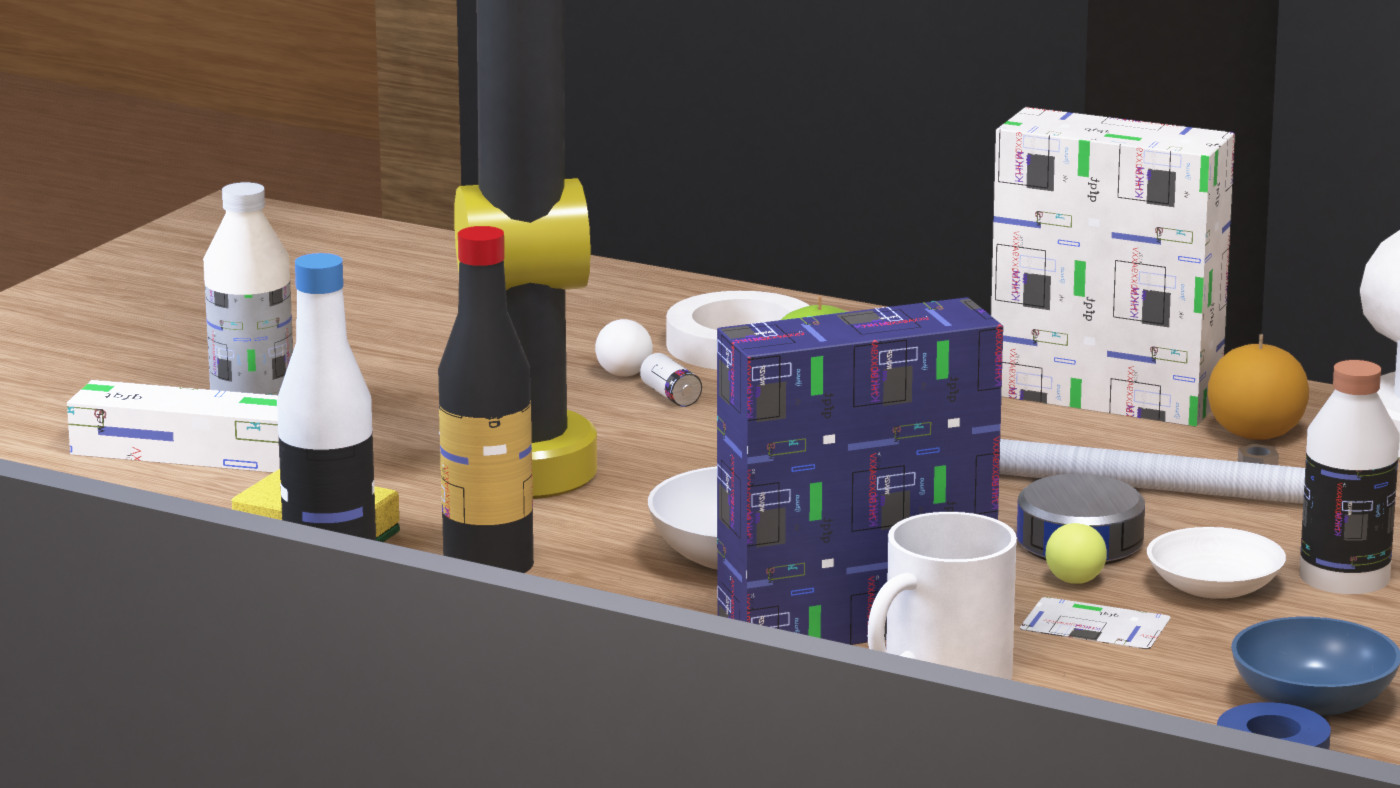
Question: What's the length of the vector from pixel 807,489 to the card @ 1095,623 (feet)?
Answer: About 0.7 ft, straight-line.

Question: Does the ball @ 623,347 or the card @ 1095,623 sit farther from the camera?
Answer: The ball is further.

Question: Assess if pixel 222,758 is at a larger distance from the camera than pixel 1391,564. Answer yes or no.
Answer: no

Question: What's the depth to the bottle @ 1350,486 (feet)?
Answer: I'd say 8.2 ft.

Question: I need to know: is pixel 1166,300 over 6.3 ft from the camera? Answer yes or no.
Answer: yes

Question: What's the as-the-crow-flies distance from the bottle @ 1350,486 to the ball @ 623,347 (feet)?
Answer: Just about 2.0 ft.

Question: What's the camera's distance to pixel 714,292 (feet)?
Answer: 9.8 ft from the camera.

